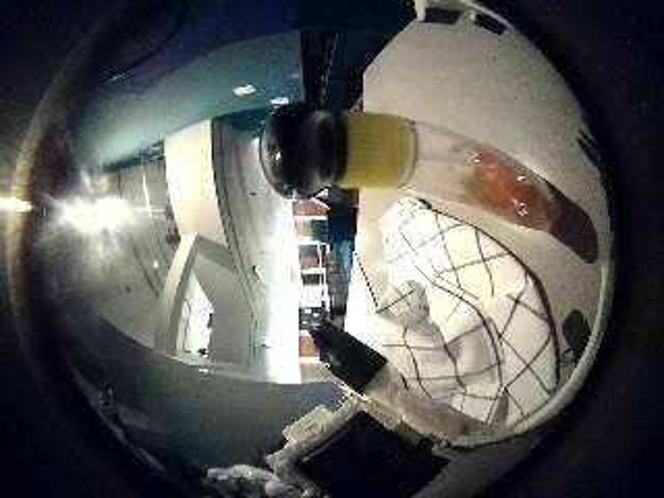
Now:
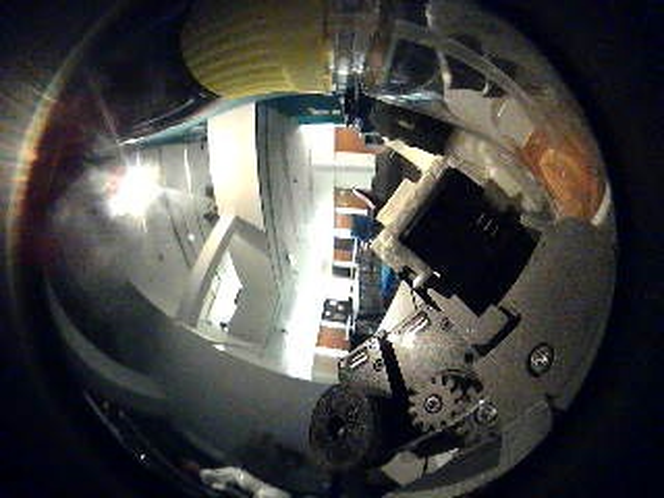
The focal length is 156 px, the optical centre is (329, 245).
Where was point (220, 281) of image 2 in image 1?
[190, 306]
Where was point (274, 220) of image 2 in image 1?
[237, 236]
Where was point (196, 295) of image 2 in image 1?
[169, 324]
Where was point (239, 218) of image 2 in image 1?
[200, 237]
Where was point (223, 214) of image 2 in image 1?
[183, 235]
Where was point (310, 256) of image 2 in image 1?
[277, 268]
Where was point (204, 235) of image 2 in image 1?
[167, 260]
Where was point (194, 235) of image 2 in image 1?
[157, 261]
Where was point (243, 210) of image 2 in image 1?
[203, 227]
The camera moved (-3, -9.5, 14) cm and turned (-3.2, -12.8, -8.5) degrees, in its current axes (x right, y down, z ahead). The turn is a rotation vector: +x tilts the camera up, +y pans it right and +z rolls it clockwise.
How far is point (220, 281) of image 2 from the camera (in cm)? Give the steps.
Same point in image 1: (190, 306)
Lens distortion: too large to triangulate
Depth ≈ 402.9 cm
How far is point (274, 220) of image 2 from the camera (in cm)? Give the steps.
Same point in image 1: (237, 236)
Lens distortion: too large to triangulate
Depth ≈ 349.6 cm
